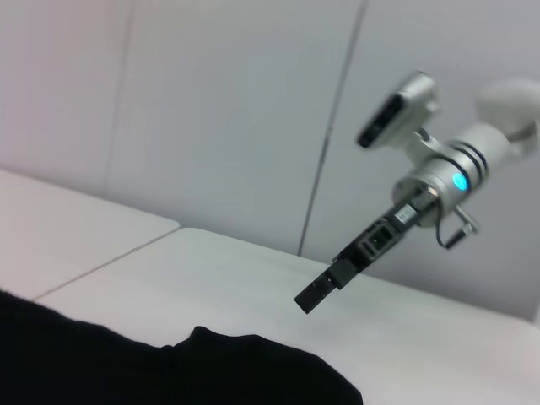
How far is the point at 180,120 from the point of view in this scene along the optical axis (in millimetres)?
905

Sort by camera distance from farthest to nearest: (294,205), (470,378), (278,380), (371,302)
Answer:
(294,205), (371,302), (470,378), (278,380)

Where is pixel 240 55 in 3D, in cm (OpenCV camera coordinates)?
(-3.9, -25.0, 85.4)

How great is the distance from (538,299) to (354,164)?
354mm

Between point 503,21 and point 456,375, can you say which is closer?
point 456,375

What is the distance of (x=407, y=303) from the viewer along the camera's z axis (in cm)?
76.3

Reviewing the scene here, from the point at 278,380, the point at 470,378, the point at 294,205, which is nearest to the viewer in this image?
the point at 278,380

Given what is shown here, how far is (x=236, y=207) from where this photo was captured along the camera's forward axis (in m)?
0.911

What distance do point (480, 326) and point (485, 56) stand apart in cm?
39.0

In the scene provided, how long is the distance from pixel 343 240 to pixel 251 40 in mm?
366

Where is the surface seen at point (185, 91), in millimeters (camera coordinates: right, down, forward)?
(-137, -198, 893)

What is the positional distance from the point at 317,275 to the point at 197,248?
0.630ft

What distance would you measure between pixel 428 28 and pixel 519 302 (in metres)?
0.449

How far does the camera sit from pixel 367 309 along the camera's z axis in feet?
2.320

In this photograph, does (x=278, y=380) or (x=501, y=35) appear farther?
(x=501, y=35)

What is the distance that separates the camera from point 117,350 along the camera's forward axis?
47.7 cm

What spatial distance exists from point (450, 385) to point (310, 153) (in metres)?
0.433

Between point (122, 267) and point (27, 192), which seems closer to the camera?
point (122, 267)

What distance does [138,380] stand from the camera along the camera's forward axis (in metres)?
0.439

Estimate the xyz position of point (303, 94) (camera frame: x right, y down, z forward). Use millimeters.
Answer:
(64, -182, 842)

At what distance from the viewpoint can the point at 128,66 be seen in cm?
90.9

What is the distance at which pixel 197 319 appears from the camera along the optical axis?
22.88 inches

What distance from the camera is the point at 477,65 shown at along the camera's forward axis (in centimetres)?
76.4
